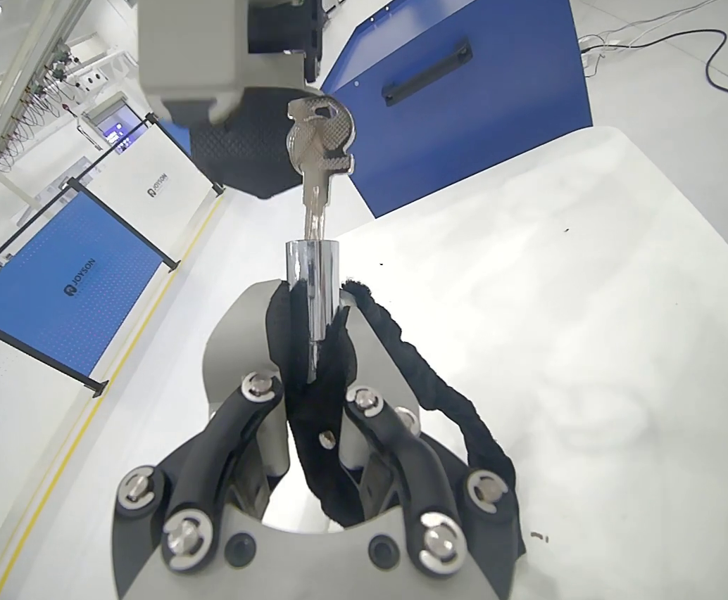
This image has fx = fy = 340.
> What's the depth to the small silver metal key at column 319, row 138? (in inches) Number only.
4.4
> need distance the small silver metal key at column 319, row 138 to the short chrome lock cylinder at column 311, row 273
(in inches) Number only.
1.7
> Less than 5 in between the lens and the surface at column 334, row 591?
Yes
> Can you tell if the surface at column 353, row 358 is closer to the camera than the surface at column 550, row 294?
Yes
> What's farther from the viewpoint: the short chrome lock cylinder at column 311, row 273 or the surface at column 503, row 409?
surface at column 503, row 409
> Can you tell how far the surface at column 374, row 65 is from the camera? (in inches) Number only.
21.7
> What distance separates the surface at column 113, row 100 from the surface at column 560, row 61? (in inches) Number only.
231.2
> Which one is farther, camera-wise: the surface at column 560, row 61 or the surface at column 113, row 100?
surface at column 113, row 100
